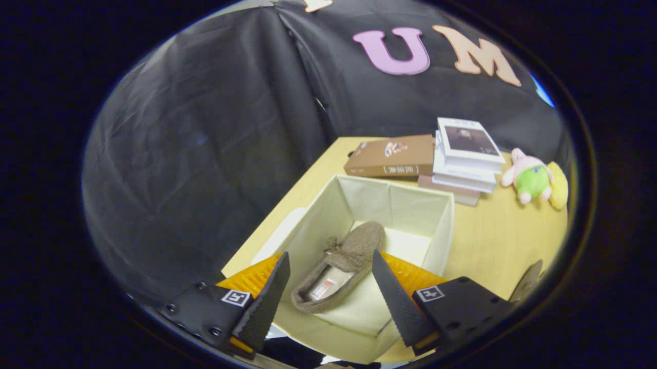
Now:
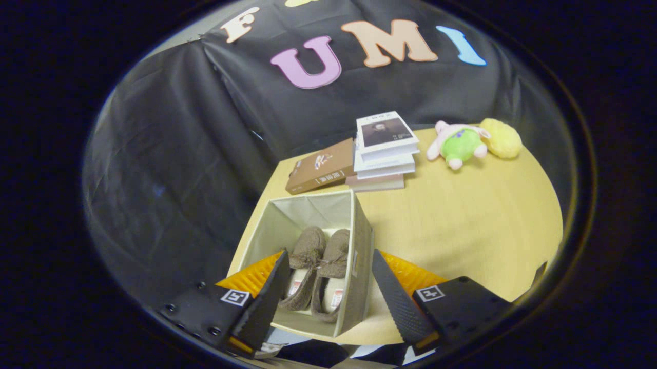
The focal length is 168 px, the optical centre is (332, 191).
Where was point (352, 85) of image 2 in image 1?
[436, 83]
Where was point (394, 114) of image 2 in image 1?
[478, 125]
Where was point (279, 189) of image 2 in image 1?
[335, 166]
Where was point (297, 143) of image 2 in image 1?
[364, 124]
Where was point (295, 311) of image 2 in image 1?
[311, 312]
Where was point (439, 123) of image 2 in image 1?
[516, 150]
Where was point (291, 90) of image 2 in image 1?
[370, 70]
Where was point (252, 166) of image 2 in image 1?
[309, 134]
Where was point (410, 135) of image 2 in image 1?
[496, 153]
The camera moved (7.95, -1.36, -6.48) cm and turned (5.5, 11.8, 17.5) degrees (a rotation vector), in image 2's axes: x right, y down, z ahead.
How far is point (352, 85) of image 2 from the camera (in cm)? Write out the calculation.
Match in image 1: (436, 83)
Lens distortion: too large to triangulate
Depth ≈ 62.0 cm
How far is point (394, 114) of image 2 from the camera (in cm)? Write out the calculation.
Match in image 1: (478, 125)
Lens distortion: too large to triangulate
Depth ≈ 57.1 cm
